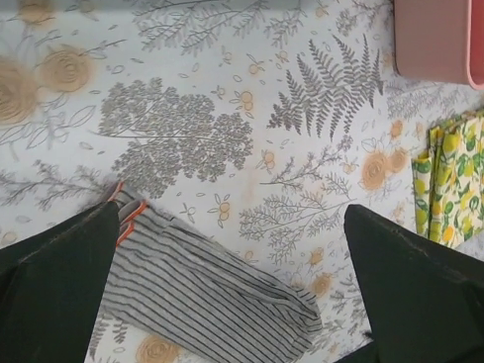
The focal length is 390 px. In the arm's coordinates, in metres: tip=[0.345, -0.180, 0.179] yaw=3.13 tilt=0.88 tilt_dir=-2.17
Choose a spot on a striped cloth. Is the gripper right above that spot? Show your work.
Striped cloth: pixel (177, 285)
Spot straight below the gripper: (112, 156)
Gap right in the image ≈ 0.050 m
Gap up in the image ≈ -0.113 m
Image right, in the arm's axes = (cos(yaw), sin(yaw)) = (cos(3.13), sin(3.13)) = (-1.000, 0.012)
Image up, in the arm's axes = (-sin(yaw), cos(yaw)) = (-0.012, -1.000)
Move = gap right × image right + gap up × image up = 0.050 × (-1.000, 0.012) + (-0.113) × (-0.012, -1.000) = (-0.049, 0.114) m
New position = tip + move = (0.345, -0.180) + (-0.049, 0.114) = (0.296, -0.066) m
Length of the move = √((-0.049)² + 0.114²) = 0.124 m
Lined up (within 0.02 m)? 0.124 ≥ 0.02, so no
